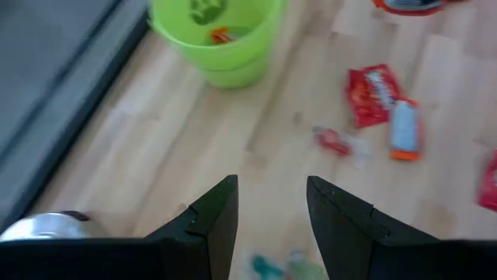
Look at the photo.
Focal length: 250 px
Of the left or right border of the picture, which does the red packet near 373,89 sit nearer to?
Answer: Right
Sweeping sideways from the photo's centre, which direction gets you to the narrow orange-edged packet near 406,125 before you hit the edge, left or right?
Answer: Right
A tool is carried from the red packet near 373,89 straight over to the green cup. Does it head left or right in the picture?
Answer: Left
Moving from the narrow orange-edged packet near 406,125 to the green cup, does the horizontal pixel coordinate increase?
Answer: No
